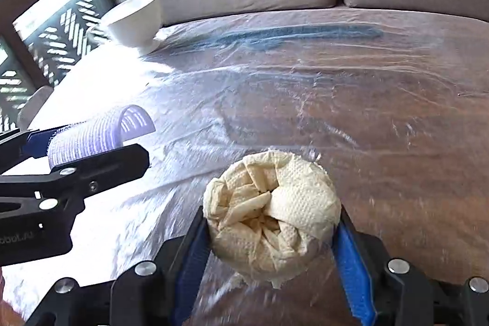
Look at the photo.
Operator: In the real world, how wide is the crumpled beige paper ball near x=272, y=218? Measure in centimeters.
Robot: The crumpled beige paper ball near x=272, y=218: about 5.4 cm.
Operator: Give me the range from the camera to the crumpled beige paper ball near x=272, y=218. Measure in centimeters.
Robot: Estimated at 10.6 cm.
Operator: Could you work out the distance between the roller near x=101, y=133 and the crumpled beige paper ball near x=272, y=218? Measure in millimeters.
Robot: About 103 mm.
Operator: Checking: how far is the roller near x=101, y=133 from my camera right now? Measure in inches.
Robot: The camera is 5.3 in from the roller near x=101, y=133.
